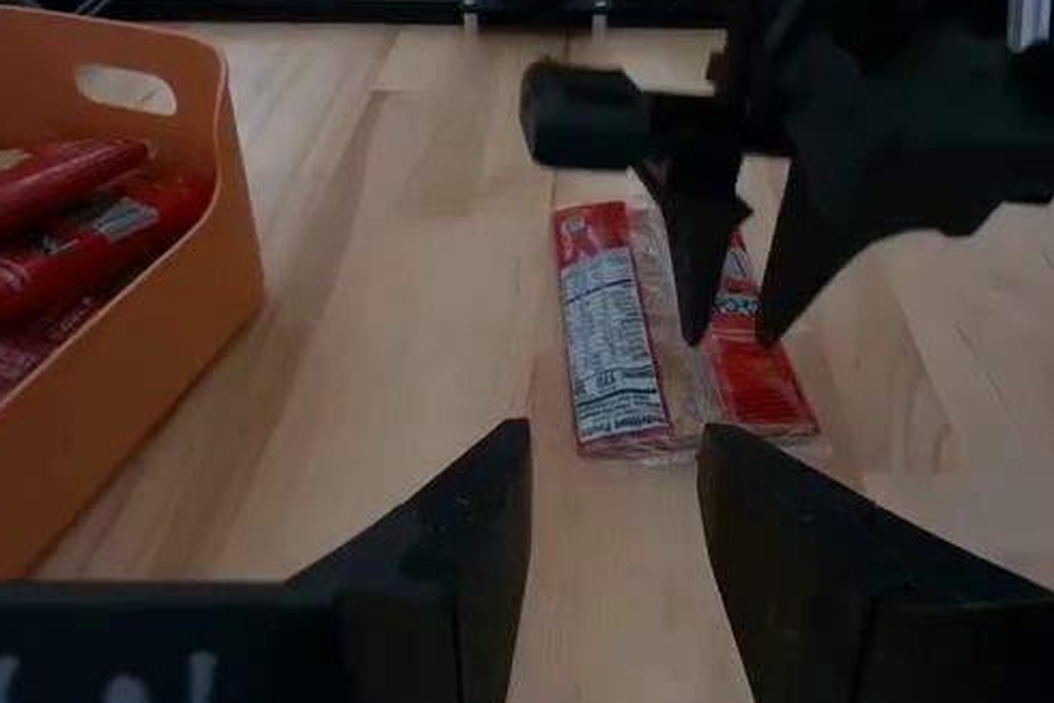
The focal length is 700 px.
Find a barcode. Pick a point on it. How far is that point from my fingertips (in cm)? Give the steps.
Where the fingertips would meet: pixel (626, 457), depth: about 11.0 cm
Barcode: pixel (130, 218), depth: about 30.0 cm
Ahead = object depth - fingertip depth = 30.0 - 11.0 = 19.0 cm
Right of the fingertips: about -19.8 cm
Down from the fingertips: about -7.0 cm
Distance = sqrt(ahead^2 + right^2 + down^2) = sqrt(19.0^2 + (-19.8)^2 + (-7.0)^2) = 28.3 cm
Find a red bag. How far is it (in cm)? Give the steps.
Pixel: (37, 271)
Edges: (21, 237), (53, 303)
Span in pixels = sqrt((53 - 21)^2 + (303 - 237)^2) = 73 px
Physical span: about 3.0 cm
Distance = focal length * physical span / span in pixels = 700 * 3.0 / 73 = 28.8 cm
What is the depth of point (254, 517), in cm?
27.0
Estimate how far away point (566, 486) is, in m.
0.282
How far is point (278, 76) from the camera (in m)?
0.522
